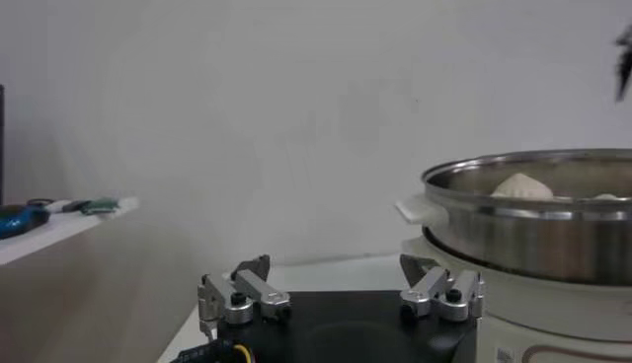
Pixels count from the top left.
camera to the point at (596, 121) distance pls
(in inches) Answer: 25.6 in.
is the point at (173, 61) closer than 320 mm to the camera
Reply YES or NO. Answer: NO.
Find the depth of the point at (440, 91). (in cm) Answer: 65.4 cm.
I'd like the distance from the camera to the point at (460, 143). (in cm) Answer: 67.3 cm.
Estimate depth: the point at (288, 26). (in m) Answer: 0.643 m.
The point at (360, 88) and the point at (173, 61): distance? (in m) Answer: 0.391 m.
